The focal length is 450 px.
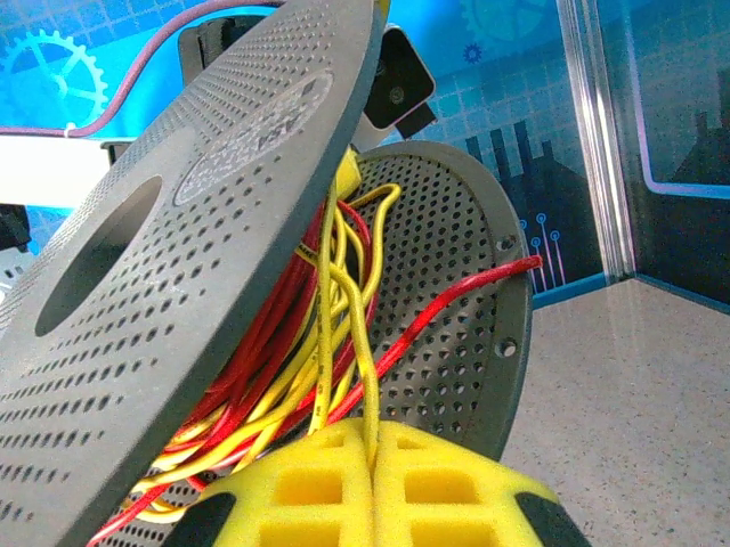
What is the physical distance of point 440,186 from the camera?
14.2 cm

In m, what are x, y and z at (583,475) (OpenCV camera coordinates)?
(0.196, 0.179, 0.400)

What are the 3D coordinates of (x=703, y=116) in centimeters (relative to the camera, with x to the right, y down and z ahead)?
(42.7, -20.5, 56.0)

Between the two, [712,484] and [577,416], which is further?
[577,416]

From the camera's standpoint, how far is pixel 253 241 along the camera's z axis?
0.069 meters

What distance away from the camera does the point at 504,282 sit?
0.338ft

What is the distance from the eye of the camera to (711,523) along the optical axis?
12.87 inches

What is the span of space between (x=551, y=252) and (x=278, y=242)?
2.685 feet

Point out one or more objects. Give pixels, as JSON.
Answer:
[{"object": "spool", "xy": [194, 228]}]

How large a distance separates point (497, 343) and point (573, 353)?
22.02 inches

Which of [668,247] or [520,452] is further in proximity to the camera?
[668,247]

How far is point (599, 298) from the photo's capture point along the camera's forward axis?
716mm

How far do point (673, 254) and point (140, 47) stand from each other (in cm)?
87.8

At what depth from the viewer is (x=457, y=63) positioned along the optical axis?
0.712m

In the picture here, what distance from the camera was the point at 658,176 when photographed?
666 mm

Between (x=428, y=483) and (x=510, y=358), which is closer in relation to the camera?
(x=428, y=483)

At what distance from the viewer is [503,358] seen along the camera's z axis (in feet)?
0.311

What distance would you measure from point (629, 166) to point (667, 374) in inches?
15.02
